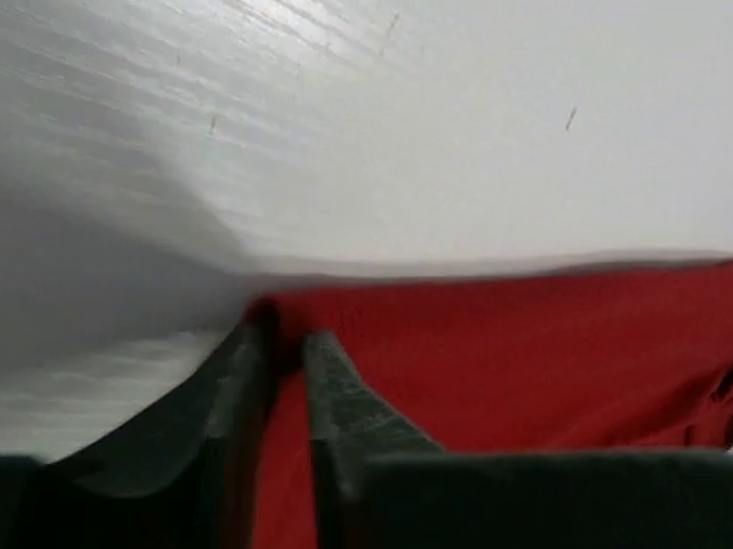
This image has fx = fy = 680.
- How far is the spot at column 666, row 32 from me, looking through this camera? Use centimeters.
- About 20.7 cm
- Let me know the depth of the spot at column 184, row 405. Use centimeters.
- About 9.6 cm
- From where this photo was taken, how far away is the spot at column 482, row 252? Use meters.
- About 0.209 m
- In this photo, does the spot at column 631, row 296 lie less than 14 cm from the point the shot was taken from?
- No
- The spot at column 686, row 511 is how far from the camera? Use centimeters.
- About 3.5 cm
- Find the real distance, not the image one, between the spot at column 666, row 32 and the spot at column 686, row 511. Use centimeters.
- About 20.6 cm
